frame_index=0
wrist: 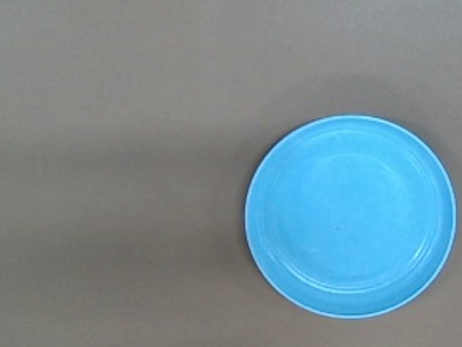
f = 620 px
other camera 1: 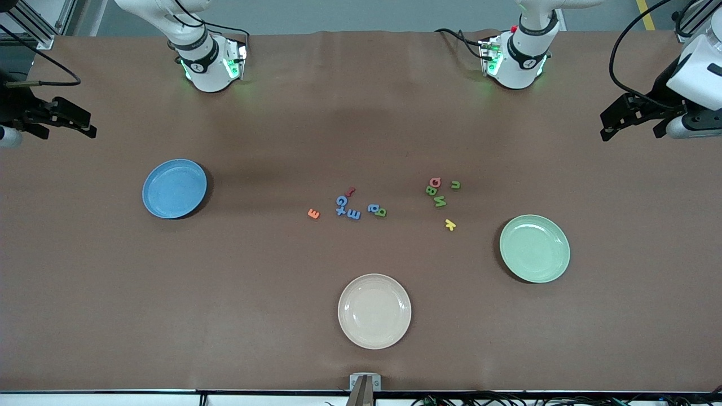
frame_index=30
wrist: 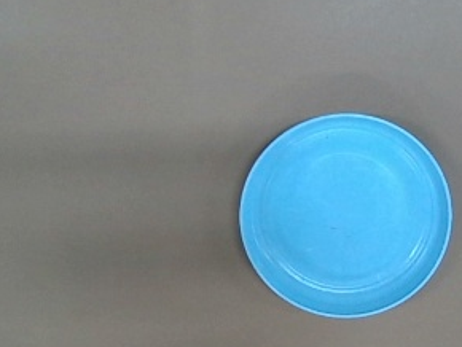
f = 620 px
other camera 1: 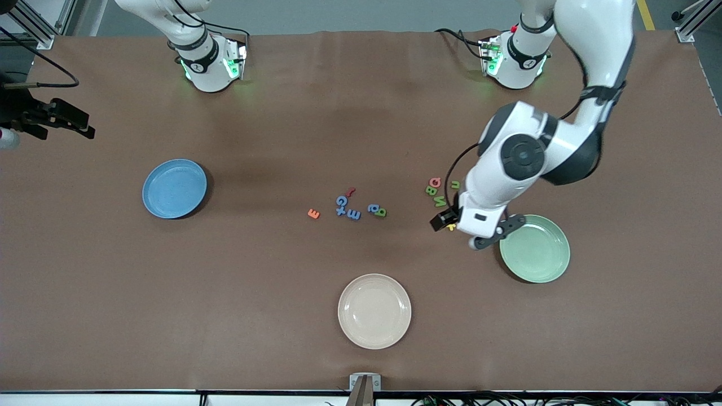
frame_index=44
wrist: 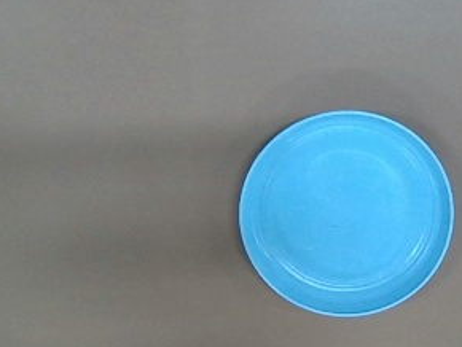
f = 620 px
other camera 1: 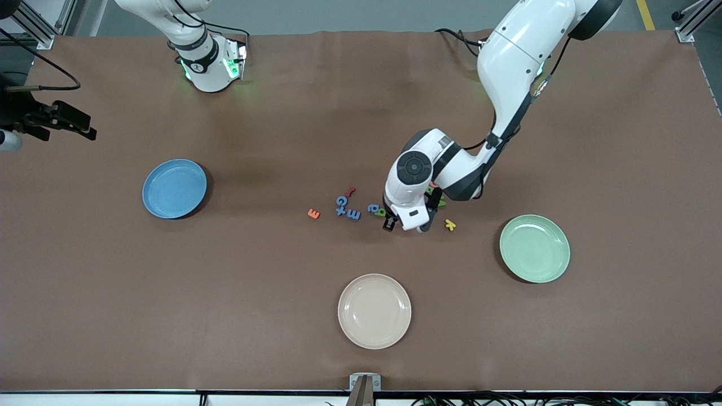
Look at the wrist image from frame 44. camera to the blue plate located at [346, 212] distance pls around 585 mm
